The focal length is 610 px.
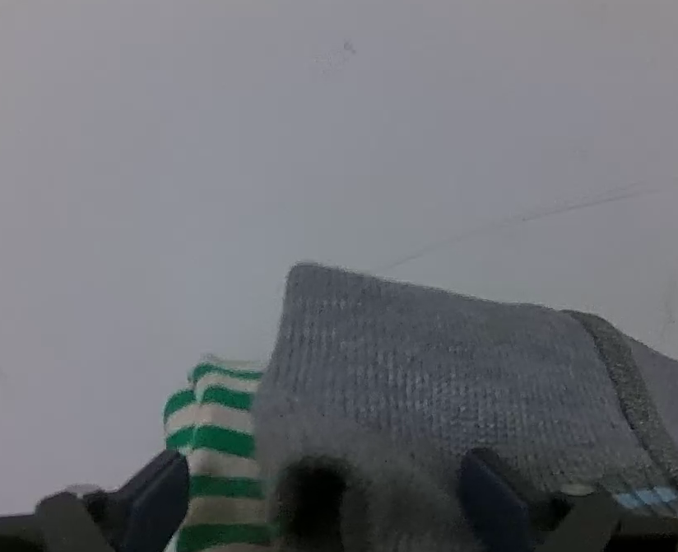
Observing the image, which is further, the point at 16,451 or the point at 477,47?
the point at 16,451

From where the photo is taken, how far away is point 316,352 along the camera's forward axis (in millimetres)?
139

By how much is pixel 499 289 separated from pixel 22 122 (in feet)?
0.734

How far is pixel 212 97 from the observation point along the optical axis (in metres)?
0.231

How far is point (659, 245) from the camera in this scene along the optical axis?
0.273 meters

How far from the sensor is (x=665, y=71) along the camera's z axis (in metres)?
0.234

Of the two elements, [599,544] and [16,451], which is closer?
[599,544]

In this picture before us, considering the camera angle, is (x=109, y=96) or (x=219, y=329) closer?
(x=109, y=96)

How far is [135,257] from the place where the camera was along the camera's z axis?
26.0 centimetres

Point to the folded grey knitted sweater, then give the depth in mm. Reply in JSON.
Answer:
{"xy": [437, 394], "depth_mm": 146}

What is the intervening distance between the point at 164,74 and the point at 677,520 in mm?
222

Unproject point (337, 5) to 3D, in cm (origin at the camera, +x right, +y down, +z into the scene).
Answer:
(0.0, -10.3, 21.8)

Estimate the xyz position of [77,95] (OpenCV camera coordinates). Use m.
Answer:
(-0.105, -0.074, 0.225)

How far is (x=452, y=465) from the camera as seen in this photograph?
134 millimetres

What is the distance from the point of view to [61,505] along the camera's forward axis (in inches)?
3.49

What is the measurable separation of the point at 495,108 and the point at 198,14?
12.3 centimetres

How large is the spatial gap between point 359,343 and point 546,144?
0.495ft

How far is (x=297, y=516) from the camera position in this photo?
0.119m
